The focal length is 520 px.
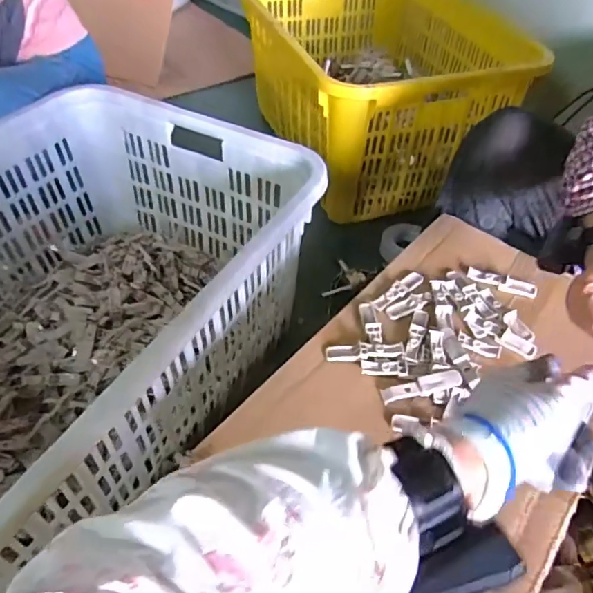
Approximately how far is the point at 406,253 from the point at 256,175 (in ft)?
1.097

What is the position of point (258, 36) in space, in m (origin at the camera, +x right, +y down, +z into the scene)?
(-0.112, -0.765, 1.551)

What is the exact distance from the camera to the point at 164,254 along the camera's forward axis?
1.178 m

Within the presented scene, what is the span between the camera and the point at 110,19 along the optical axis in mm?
1915

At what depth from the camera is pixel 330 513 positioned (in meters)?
0.290

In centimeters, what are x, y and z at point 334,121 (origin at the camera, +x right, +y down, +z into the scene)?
(8.8, -40.7, 121.6)

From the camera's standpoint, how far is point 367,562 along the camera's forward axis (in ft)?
0.946

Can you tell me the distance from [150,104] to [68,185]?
253 millimetres

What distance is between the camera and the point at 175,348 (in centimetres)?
67.2

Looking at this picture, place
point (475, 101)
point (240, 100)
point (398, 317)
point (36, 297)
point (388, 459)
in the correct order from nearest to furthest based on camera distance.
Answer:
point (388, 459)
point (398, 317)
point (36, 297)
point (475, 101)
point (240, 100)

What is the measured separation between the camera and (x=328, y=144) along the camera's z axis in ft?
4.166

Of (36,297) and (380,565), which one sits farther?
(36,297)

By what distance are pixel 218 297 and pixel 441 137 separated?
848 millimetres

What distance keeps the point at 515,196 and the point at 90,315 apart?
0.800 metres

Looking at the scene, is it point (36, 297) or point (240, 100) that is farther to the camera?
point (240, 100)

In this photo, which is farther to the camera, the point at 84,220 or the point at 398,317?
the point at 84,220

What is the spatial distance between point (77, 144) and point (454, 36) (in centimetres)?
114.0

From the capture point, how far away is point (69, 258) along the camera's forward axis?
113.1 cm

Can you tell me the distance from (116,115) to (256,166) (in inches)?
12.44

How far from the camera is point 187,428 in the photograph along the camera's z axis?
0.836 metres

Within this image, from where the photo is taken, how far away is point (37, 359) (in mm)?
996

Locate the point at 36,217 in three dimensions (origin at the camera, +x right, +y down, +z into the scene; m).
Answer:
(-0.525, -0.160, 1.073)

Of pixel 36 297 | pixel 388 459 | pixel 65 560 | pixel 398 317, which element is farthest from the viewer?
pixel 36 297
